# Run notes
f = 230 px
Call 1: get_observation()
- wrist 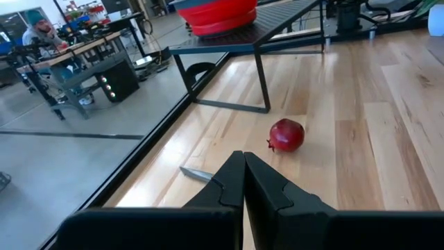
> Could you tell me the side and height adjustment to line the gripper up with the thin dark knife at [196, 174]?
left by 2.0 inches, down by 5.0 inches
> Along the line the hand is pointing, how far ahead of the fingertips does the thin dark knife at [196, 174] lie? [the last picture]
roughly 7.8 inches
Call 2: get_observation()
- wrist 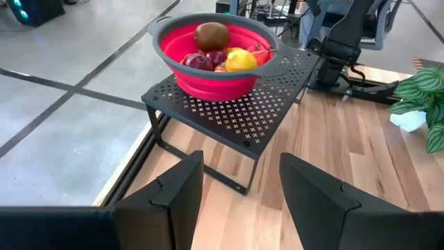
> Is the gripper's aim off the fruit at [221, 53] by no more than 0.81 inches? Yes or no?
no
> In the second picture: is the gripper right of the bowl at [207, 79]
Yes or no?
yes
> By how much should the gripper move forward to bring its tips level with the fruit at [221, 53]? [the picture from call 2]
roughly 12.4 inches
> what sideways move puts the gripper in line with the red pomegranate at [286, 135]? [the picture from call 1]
right by 3.0 inches
